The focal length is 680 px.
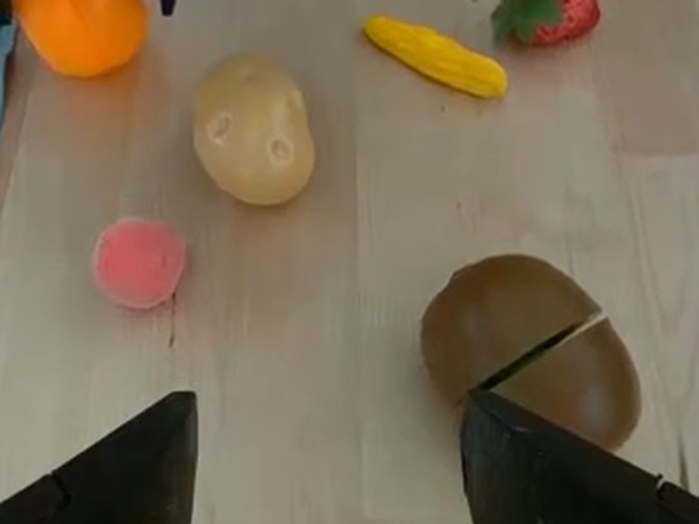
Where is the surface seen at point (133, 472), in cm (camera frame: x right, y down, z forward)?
(-2.4, 2.3, 7.2)

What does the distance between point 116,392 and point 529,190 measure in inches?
6.49

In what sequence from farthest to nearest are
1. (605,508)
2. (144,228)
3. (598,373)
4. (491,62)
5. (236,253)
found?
(491,62)
(236,253)
(144,228)
(598,373)
(605,508)

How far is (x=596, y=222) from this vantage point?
10.14 inches

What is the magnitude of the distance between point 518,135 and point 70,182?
0.572 ft

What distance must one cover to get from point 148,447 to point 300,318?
0.156 meters

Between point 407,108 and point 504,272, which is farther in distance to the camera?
point 407,108

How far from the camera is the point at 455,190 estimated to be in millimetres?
262

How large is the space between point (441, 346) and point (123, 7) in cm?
17.8

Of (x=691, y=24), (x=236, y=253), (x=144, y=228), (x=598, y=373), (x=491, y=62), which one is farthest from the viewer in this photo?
(x=691, y=24)

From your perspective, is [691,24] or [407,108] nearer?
[407,108]

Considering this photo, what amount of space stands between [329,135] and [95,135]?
0.095 meters

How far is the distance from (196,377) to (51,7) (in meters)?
0.148

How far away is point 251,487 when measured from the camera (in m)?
0.209

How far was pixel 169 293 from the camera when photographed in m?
0.227

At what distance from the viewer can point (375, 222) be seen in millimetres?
255

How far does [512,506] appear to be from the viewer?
3.24 inches

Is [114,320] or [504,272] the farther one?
[114,320]

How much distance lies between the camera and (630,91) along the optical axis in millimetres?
286

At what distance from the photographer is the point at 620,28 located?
30.1cm

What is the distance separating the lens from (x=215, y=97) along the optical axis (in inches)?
9.42

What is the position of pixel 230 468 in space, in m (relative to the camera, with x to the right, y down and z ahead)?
(-0.038, 0.066, 0.211)

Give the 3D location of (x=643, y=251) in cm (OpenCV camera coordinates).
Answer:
(10.0, -0.3, 25.3)
